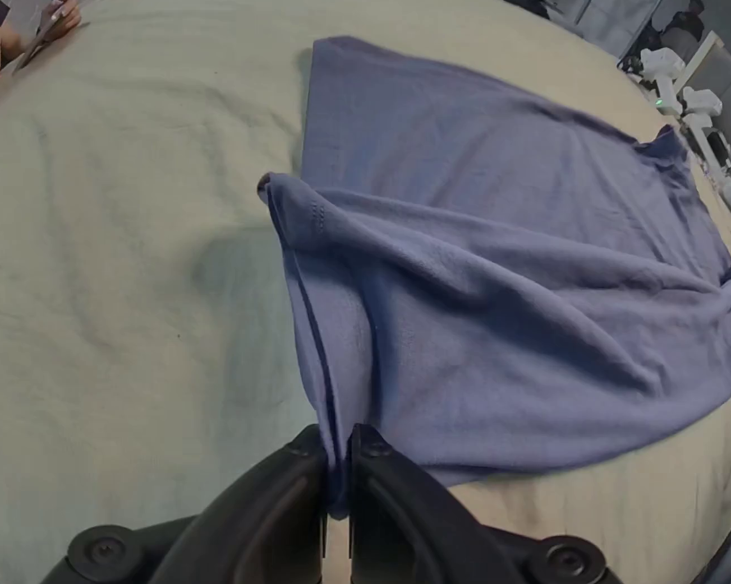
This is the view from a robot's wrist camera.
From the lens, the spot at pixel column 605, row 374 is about 185 millimeters away.
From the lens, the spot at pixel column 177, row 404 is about 115 millimeters away.
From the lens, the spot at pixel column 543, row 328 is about 175 millimeters away.
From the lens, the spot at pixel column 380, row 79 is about 225 millimeters away.
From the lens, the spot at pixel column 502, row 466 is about 153 millimeters away.
